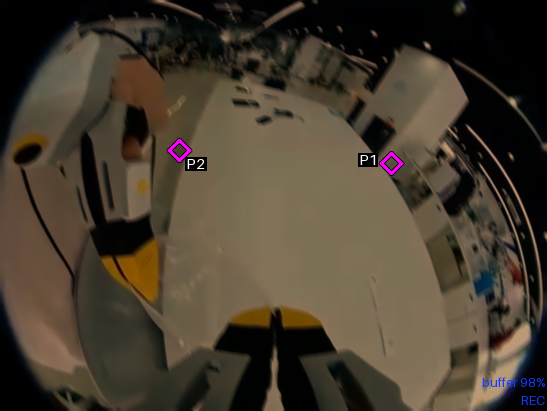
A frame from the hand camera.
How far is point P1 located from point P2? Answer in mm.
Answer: ~3041 mm
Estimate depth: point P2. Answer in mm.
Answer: ~1996 mm
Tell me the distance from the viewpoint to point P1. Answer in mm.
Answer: ~2253 mm
